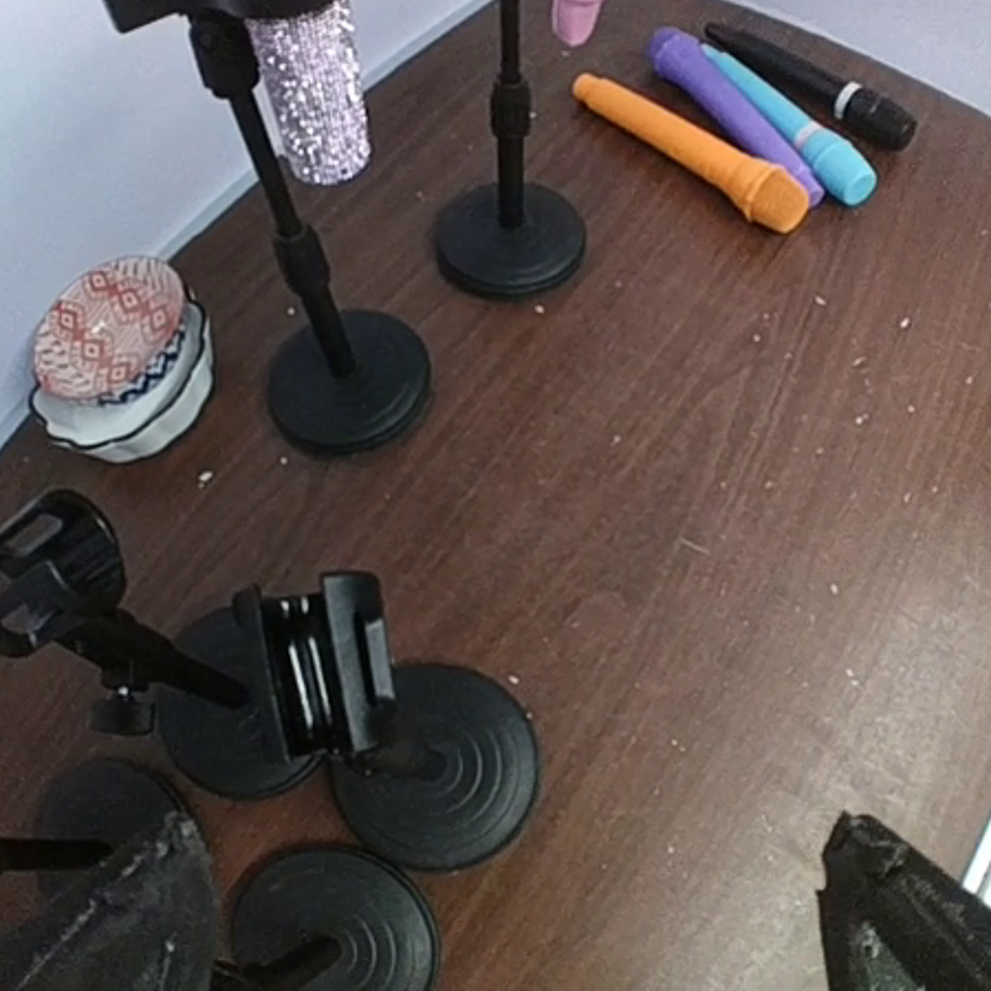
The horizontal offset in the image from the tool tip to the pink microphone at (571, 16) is 3 cm to the right.
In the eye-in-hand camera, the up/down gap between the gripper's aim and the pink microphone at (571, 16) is 17 cm up.
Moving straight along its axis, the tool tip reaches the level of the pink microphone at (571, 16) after 34 cm.
